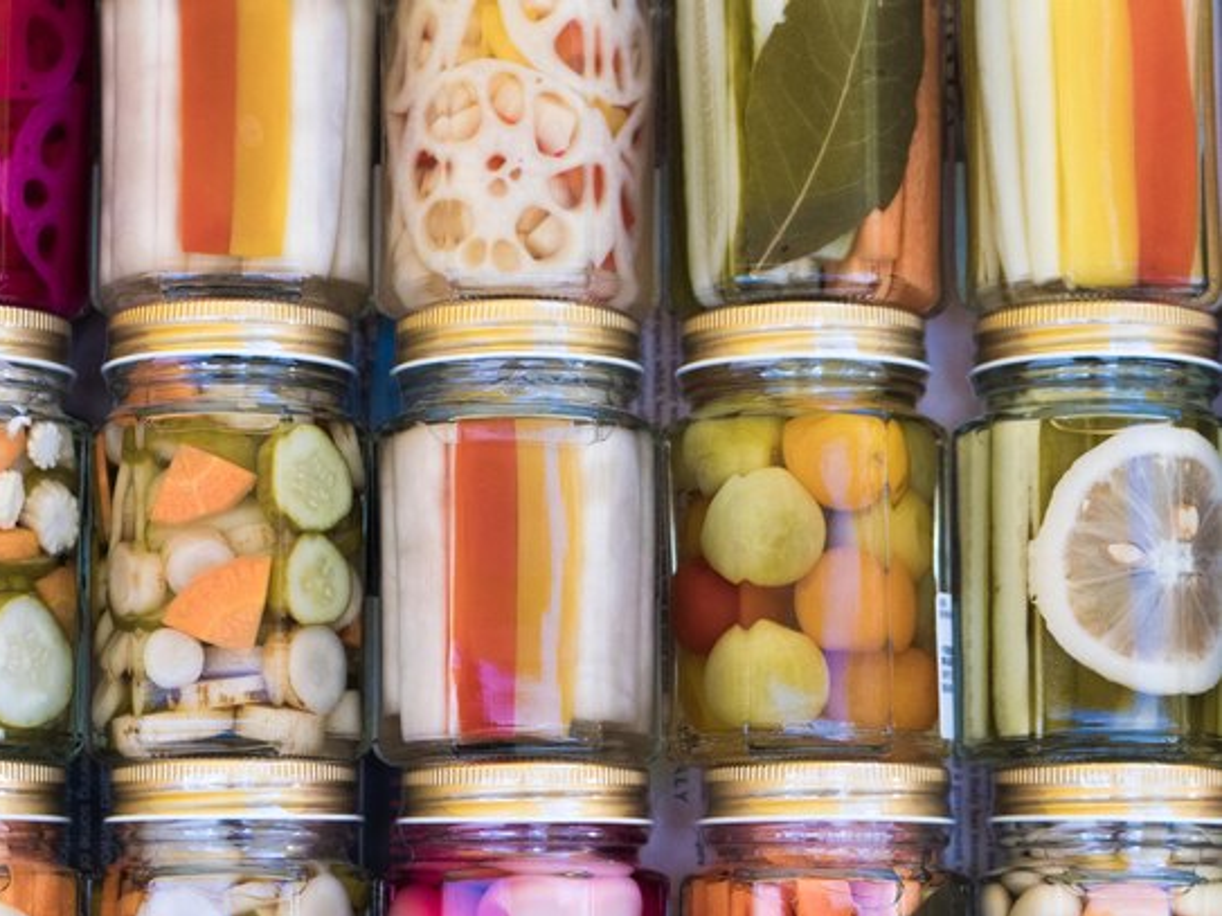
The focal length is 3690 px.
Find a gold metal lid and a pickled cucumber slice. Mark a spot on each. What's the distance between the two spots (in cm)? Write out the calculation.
Gold metal lid: at (804, 334), depth ≈ 103.3 cm
Pickled cucumber slice: at (16, 660), depth ≈ 102.7 cm
Difference across the image ≈ 23.8 cm
Depth difference = 103.3 − 102.7 = 0.6 cm
Straight-line distance = √(difference across the image² + depth difference²) = √(23.8² + 0.6²) = 23.8 cm
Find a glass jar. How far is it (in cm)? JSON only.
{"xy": [518, 536], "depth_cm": 101.5}
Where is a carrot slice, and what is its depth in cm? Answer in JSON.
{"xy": [484, 575], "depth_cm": 101.4}
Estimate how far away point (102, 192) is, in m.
1.073
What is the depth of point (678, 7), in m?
1.069
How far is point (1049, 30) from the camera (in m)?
1.036
